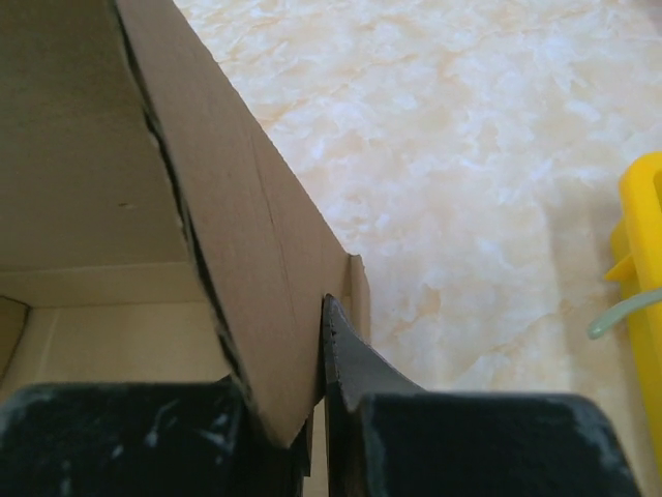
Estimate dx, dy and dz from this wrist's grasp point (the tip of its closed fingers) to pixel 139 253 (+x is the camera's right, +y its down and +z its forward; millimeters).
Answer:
(-96, -20, 61)

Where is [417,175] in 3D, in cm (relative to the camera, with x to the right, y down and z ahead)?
(6.3, -5.5, 29.4)

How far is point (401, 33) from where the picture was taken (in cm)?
36.1

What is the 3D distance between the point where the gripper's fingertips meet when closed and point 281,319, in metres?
0.07

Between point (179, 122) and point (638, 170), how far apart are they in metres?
0.23

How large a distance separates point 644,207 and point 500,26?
0.756ft

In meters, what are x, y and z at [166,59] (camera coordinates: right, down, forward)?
(-0.025, -0.029, 0.060)

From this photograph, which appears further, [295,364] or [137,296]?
[137,296]

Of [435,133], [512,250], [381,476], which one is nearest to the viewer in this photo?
[381,476]

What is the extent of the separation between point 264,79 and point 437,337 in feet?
0.89

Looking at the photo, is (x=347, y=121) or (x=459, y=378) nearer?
(x=459, y=378)

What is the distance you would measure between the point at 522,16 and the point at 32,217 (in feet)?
1.28

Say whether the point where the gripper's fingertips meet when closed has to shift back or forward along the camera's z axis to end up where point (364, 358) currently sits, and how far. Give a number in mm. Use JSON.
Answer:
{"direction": "back", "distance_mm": 58}

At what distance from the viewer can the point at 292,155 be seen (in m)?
0.32

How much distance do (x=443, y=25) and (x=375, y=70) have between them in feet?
0.25

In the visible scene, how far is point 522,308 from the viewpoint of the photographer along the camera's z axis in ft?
0.79

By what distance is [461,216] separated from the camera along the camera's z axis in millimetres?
274

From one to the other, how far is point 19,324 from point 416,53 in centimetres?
37.9

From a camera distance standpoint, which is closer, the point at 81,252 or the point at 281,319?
the point at 281,319

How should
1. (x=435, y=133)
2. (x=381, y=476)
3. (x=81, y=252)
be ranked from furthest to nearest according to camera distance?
(x=435, y=133) → (x=81, y=252) → (x=381, y=476)

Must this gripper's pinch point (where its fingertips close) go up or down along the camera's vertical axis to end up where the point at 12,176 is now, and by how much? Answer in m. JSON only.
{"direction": "up", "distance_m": 0.046}

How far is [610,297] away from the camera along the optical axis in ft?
0.77

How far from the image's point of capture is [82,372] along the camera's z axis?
0.889ft

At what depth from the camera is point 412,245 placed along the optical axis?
271 mm

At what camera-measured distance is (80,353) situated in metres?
0.28

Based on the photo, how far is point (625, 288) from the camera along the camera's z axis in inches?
8.95

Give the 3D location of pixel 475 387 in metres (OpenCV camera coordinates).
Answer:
(0.081, 0.076, 0.227)
